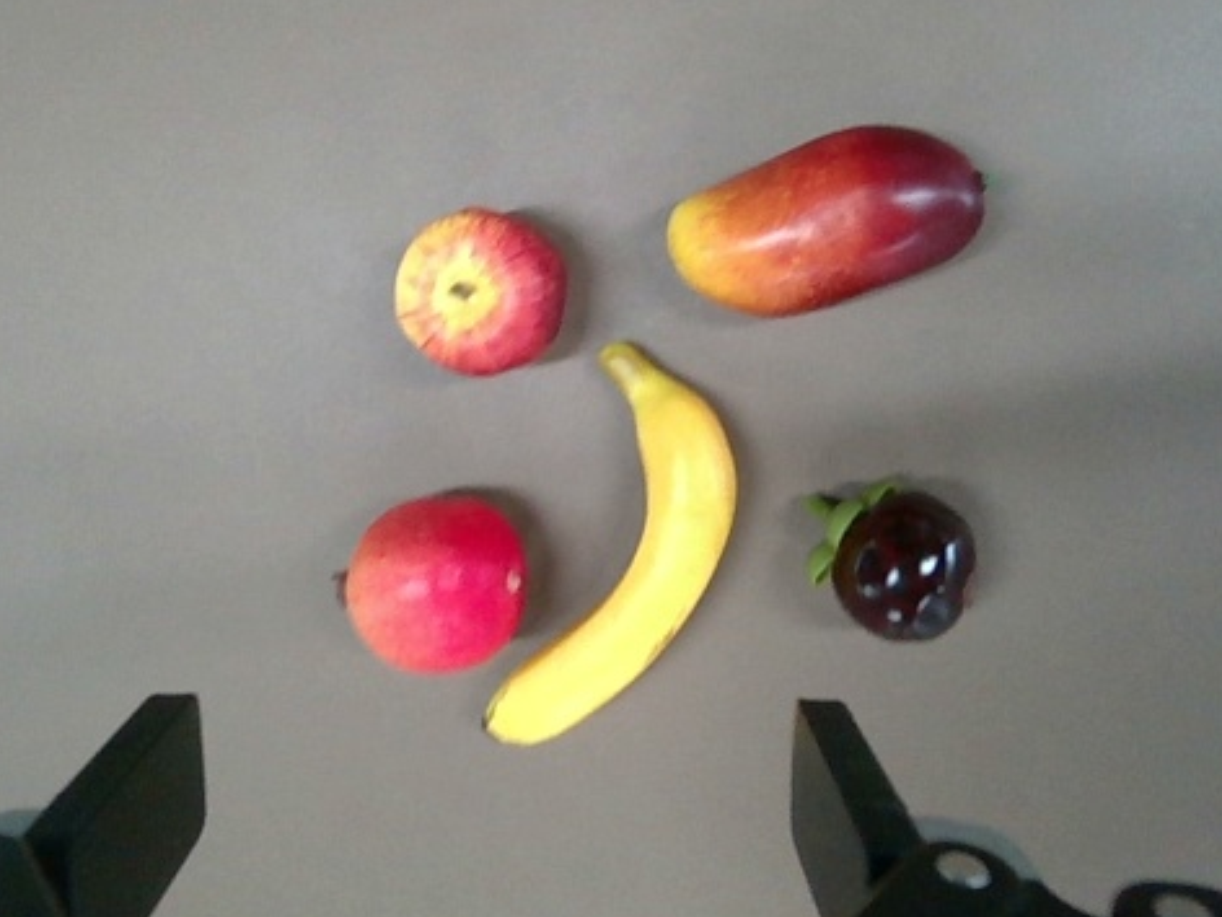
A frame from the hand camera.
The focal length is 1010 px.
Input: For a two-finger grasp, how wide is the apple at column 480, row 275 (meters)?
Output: 0.068 meters
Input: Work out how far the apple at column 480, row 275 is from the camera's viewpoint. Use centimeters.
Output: 40.1 centimeters
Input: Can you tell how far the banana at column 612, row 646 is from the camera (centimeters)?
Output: 43.5 centimeters
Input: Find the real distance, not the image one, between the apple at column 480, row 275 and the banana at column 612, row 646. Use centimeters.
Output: 17.0 centimeters
